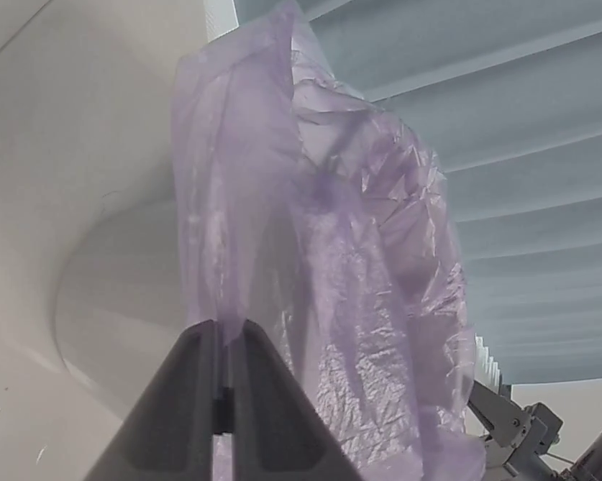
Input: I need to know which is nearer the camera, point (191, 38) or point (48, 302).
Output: Point (48, 302).
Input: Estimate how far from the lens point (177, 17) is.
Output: 363 mm.
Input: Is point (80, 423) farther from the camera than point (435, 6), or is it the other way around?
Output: Point (435, 6).
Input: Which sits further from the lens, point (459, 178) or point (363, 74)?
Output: Point (459, 178).
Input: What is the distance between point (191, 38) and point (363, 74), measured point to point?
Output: 248 mm.
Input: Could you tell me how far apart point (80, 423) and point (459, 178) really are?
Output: 733 mm.
